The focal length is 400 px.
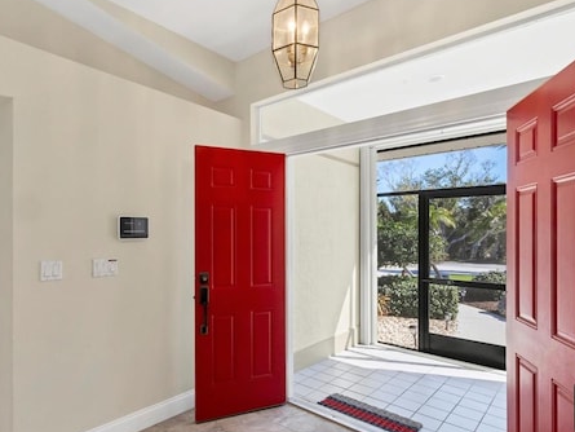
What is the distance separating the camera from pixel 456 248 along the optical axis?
5.01 m

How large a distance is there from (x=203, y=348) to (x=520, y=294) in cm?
210

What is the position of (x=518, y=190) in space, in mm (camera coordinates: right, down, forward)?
(1161, -121, 2199)

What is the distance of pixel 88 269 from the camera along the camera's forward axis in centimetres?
247

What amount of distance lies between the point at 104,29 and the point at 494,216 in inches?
172

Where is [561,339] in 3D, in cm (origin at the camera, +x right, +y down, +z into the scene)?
(110, 51, 175)

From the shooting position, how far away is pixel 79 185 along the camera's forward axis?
243 centimetres

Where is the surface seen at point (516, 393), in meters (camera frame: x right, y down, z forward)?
(1.17, 0.93, 2.19)

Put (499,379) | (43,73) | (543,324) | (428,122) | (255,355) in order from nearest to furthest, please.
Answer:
(543,324) < (43,73) < (428,122) < (255,355) < (499,379)

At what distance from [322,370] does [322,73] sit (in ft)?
9.92

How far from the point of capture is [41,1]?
2.71 meters

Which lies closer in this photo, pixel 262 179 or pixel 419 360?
pixel 262 179

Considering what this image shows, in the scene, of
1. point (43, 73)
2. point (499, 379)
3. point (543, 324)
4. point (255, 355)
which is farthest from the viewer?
point (499, 379)

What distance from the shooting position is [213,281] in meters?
3.03

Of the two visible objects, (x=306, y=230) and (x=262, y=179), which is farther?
(x=306, y=230)

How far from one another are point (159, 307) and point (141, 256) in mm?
433

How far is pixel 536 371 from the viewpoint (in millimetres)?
1965

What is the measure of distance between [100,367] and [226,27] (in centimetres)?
276

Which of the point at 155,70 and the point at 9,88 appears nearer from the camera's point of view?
the point at 9,88

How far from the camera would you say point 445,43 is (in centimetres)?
261

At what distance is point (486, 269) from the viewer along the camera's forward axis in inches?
189

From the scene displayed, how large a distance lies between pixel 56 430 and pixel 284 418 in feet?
5.53

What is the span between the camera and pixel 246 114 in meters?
3.68
